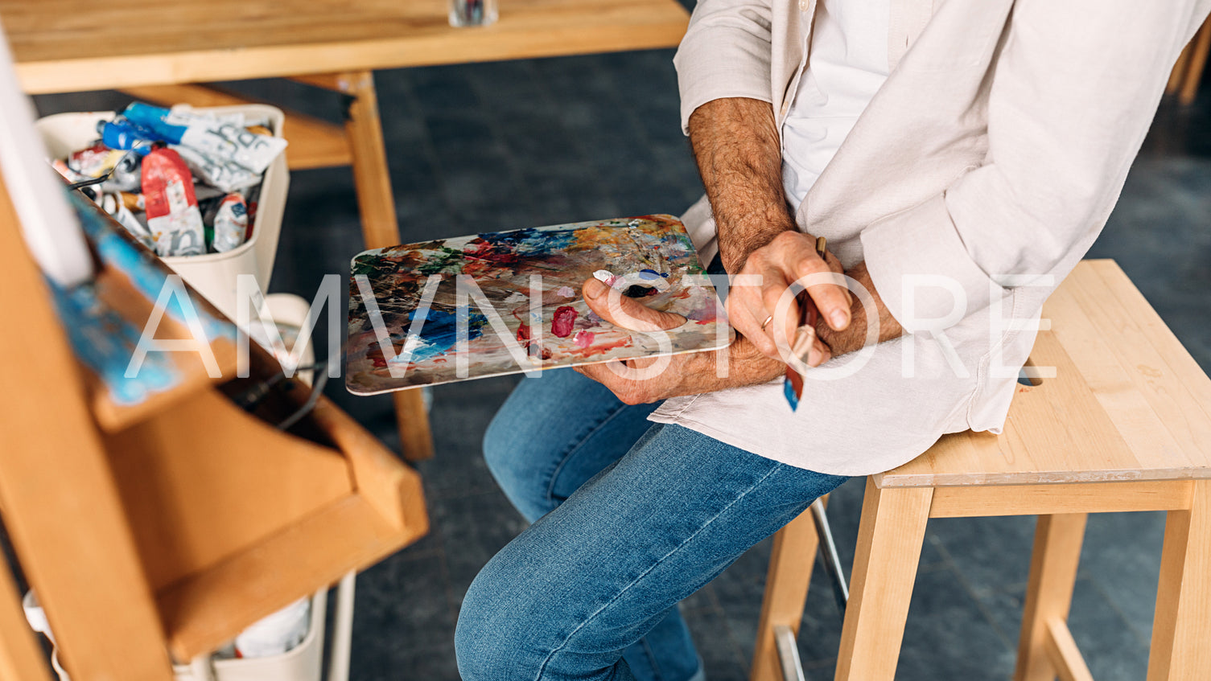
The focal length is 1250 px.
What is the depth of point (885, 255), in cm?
122.7
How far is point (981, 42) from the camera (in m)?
1.18
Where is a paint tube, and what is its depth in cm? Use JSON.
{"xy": [210, 136], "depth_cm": 158.0}
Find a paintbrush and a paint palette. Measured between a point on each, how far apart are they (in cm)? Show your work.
Paintbrush: pixel (802, 338), depth ~ 117.7 cm
Paint palette: pixel (520, 302), depth ~ 120.2 cm
Gap across the image ~ 27.1 cm
Depth gap = 120.2 - 117.7 = 2.5 cm
Distance = sqrt(gap across the image**2 + depth gap**2) = sqrt(27.1**2 + 2.5**2) = 27.2 cm
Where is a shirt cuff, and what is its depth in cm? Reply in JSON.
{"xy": [925, 268], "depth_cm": 120.2}
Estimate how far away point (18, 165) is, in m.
0.78
